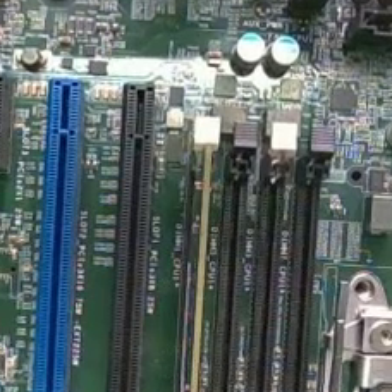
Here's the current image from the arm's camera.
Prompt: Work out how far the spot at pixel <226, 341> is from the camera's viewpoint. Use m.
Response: 0.192 meters from the camera.

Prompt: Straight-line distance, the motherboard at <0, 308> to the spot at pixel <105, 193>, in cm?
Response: I'd say 4.5 centimeters.

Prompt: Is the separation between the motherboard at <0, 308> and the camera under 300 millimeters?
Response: yes

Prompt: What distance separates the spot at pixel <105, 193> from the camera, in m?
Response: Maybe 0.195 meters.

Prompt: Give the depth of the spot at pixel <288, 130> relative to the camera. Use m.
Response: 0.181 meters.

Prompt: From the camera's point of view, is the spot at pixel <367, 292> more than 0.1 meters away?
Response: yes

